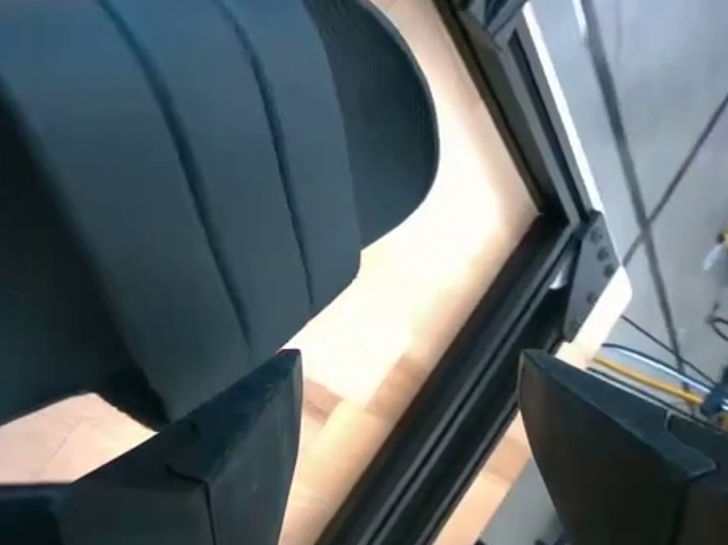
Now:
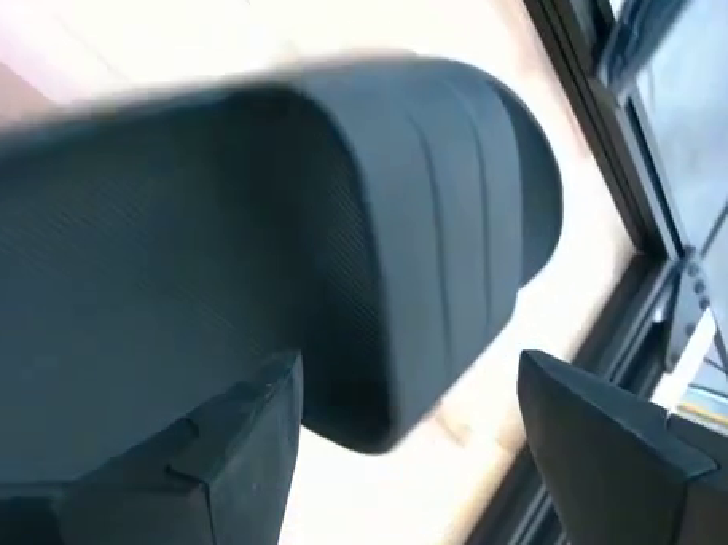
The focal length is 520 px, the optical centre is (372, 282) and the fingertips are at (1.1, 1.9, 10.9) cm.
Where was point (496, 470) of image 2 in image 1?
[369, 443]
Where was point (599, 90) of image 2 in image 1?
[473, 25]
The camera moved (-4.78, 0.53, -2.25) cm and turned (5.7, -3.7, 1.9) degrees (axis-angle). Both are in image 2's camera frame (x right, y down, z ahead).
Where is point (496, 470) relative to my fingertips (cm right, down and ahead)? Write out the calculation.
Same point in image 1: (369, 443)
Lens distortion: small
With the camera's turn undone = (369, 443) rotated by (-5.7, 3.7, -1.9) degrees = (410, 502)
Disparity in x = 410 - 496 = -86 px
Pixels from centre = 410 - 372 = 38 px
Depth = (focal length × move right - pixels from centre × move ahead) / disparity = (520 × (-4.78) - 38 × (-2.25)) / (-86) = (-2485.6 - (-85.5)) / (-86) = -2400.1 / (-86) = 27.9 cm
Right of the camera = (x - centre x) × depth / focal length = (496 - 372) × 27.9 / 520 = 6.7 cm
Down from the camera = (y - centre y) × depth / focal length = (470 - 282) × 27.9 / 520 = 10.1 cm
Offset = (right, down, depth) - fingertips = (6.7, 10.1, 27.9) - (1.1, 1.9, 10.9) = (5.6, 8.2, 17.0) cm
Between the fingers? no
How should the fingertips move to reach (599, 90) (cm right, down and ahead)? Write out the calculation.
Same point in image 1: (473, 25)
Lens distortion: small
With the camera's turn undone = (473, 25) rotated by (-5.7, 3.7, -1.9) degrees = (496, 80)
Disparity in x = 496 - 599 = -103 px
Pixels from centre = 496 - 372 = 124 px
Depth = (focal length × move right - pixels from centre × move ahead) / disparity = (520 × (-4.78) - 124 × (-2.25)) / (-103) = (-2485.6 - (-279)) / (-103) = -2206.6 / (-103) = 21.4 cm
Right of the camera = (x - centre x) × depth / focal length = (599 - 372) × 21.4 / 520 = 9.3 cm
Down from the camera = (y - centre y) × depth / focal length = (90 - 282) × 21.4 / 520 = -7.9 cm
Offset = (right, down, depth) - fingertips = (9.3, -7.9, 21.4) - (1.1, 1.9, 10.9) = (8.2, -9.8, 10.5) cm
Between the fingers? no
